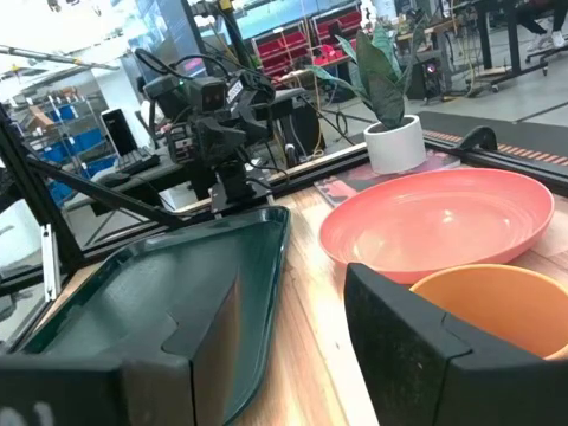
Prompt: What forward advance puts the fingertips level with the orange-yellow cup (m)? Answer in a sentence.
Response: The approach depth from the fingertips to the orange-yellow cup is about 0.087 m.

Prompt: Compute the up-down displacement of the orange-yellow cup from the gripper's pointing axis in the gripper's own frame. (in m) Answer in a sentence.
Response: Aligning the fingers with the orange-yellow cup, as seen in the wrist camera, takes a vertical move of 0.062 m down.

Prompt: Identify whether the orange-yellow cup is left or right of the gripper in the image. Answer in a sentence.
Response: Measured against the claw, the orange-yellow cup lies right.

